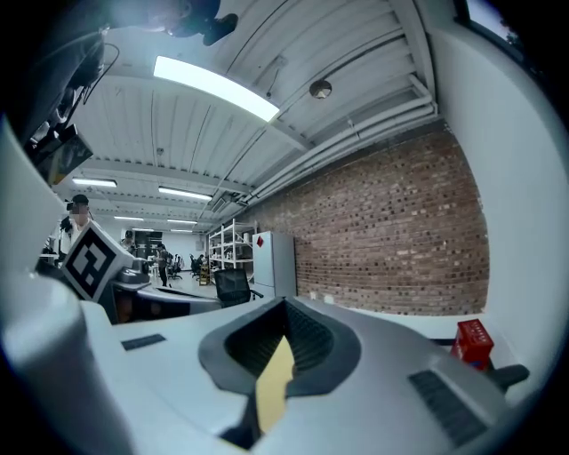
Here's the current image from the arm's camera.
| farther target (the point at [250, 153], the point at [195, 233]) | The point at [195, 233]. |
| farther target (the point at [240, 239], the point at [334, 225]) | The point at [240, 239]. |
| farther target (the point at [224, 206], the point at [386, 213]) | The point at [224, 206]. |
| the point at [358, 293] range from camera | 1.5 m. |
